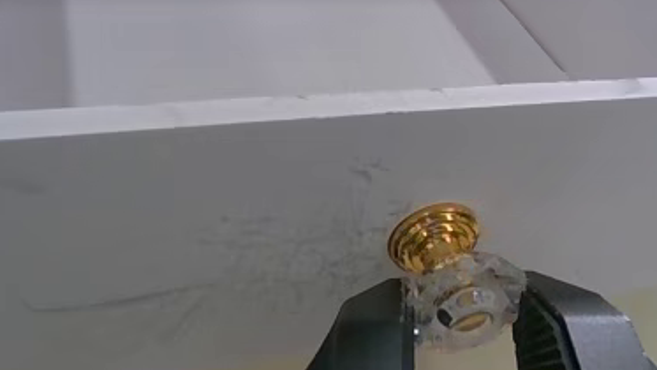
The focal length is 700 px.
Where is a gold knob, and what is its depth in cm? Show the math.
Position in the image: (437, 235)
Endpoints: (391, 258), (474, 216)
Span in pixels = √((474 - 391)² + (258 - 216)²) = 93 px
True span ≈ 1.3 cm
Distance = focal length × true span / span in pixels = 700 × 1.3 / 93 = 9.8 cm
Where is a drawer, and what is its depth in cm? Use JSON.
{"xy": [159, 69], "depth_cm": 14.5}
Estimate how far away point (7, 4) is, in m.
0.152
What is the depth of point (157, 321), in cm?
10.0
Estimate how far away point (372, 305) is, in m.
0.084
